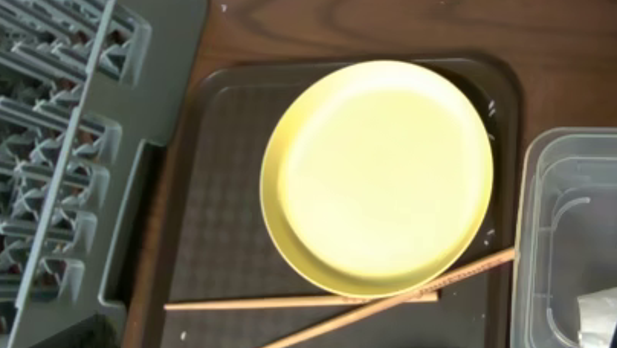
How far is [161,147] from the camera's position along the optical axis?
485mm

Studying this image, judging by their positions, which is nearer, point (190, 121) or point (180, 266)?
point (180, 266)

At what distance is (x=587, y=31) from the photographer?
351 millimetres

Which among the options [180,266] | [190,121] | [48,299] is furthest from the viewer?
[190,121]

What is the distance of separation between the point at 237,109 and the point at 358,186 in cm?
14.5

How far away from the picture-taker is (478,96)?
0.37m

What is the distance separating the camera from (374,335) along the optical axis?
365 millimetres

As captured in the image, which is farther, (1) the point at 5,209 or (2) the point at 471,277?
(1) the point at 5,209

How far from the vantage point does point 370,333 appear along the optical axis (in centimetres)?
36.6

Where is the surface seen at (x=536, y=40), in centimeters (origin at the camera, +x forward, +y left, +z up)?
(36.5, -17.5, 10.3)

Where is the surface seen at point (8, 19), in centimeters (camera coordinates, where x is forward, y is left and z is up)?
(57.0, 32.3, 16.8)

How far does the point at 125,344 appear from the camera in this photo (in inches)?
18.16

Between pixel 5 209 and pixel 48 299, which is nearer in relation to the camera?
pixel 48 299

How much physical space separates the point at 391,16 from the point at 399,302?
241 millimetres

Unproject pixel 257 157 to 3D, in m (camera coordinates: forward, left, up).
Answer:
(0.446, 0.044, 0.014)

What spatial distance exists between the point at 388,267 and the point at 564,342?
0.13 m

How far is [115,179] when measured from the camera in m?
0.44

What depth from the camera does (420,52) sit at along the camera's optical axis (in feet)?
1.33

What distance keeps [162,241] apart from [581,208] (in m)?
0.35

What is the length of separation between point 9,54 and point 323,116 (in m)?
0.37

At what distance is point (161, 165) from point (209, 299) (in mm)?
140

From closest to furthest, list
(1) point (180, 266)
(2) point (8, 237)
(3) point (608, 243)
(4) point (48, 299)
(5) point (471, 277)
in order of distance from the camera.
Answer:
(3) point (608, 243), (5) point (471, 277), (4) point (48, 299), (1) point (180, 266), (2) point (8, 237)

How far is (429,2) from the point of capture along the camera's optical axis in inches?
16.23
